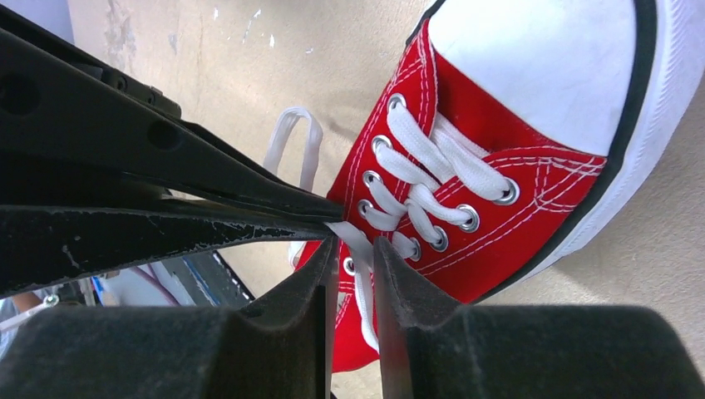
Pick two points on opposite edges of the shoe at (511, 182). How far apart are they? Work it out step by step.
True span ≈ 8.5 cm
Edges: (373, 109), (599, 229)
Apparent span = √((599 − 373)² + (229 − 109)²) = 256 px
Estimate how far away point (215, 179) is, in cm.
11.1
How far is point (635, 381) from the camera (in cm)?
3.0
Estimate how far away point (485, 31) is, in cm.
9.8
